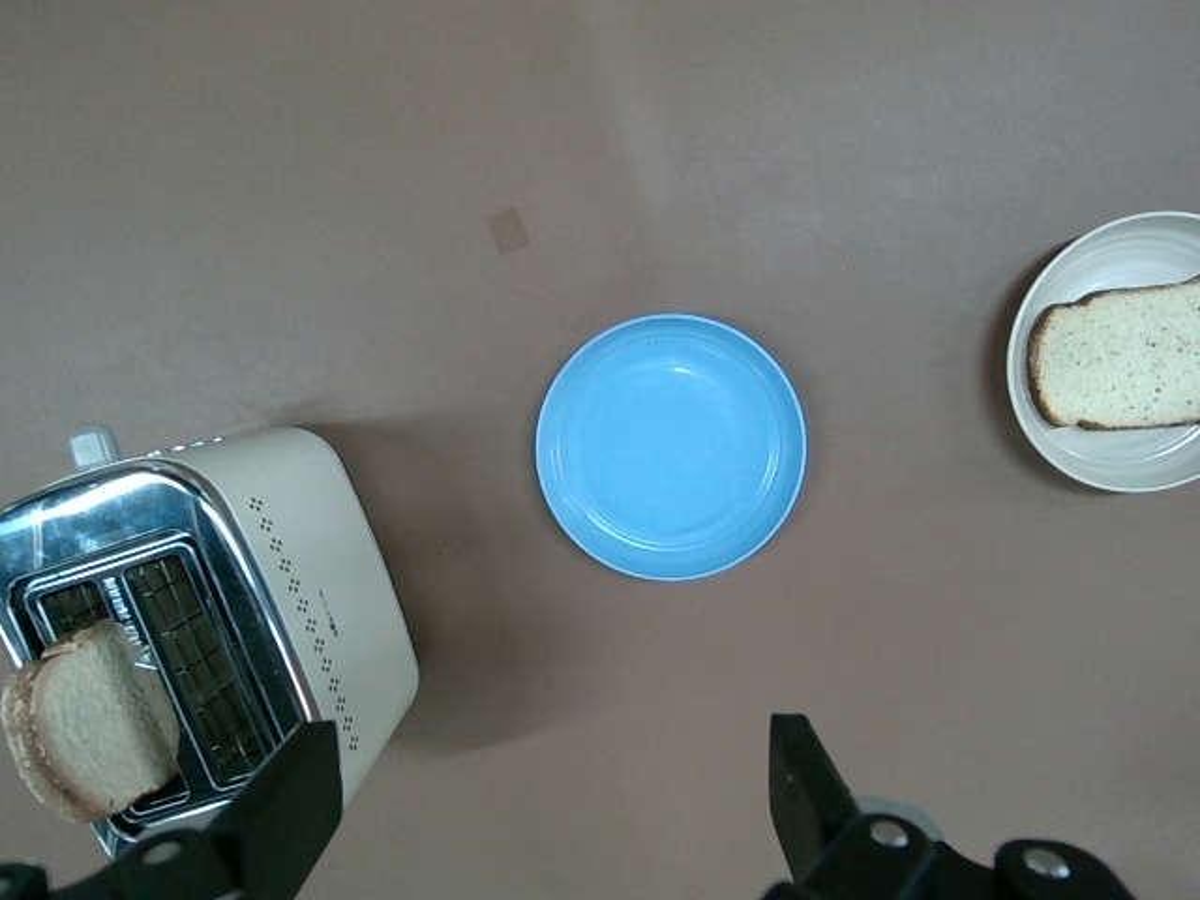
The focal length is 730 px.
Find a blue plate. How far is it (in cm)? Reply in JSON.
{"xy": [672, 449], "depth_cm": 55.0}
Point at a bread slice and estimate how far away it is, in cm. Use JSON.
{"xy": [89, 717], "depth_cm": 38.7}
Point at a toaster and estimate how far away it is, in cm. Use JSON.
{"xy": [227, 548], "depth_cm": 39.3}
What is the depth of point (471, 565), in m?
0.578
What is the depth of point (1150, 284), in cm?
52.2
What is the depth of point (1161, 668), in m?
0.570
